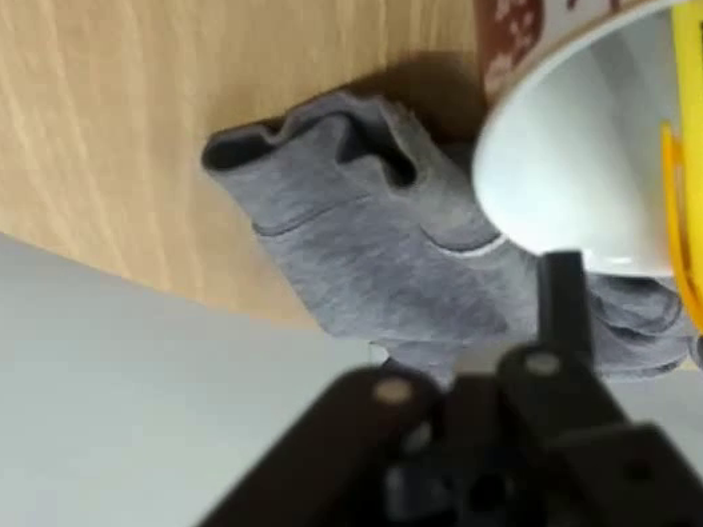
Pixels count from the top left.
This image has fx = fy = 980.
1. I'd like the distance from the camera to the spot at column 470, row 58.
26.6 centimeters
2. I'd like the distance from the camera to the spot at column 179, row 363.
138.1 centimeters
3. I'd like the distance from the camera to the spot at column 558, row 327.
13.5 centimeters
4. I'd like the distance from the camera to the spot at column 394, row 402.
11.7 centimeters
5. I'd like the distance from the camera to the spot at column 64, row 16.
25.6 centimeters
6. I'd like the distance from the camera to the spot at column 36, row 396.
135.3 centimeters
